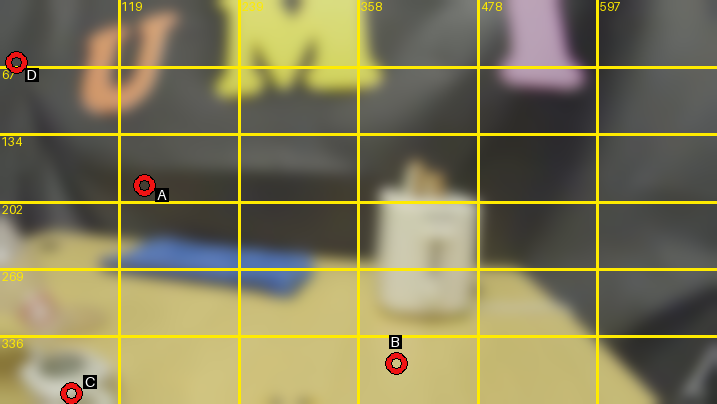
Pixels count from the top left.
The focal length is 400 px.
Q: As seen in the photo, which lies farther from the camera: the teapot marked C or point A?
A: Point A
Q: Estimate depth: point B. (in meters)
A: 0.362 m
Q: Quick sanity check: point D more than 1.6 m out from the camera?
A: No
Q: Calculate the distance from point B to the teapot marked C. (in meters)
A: 0.296 m
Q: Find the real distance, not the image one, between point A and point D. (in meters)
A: 0.749 m
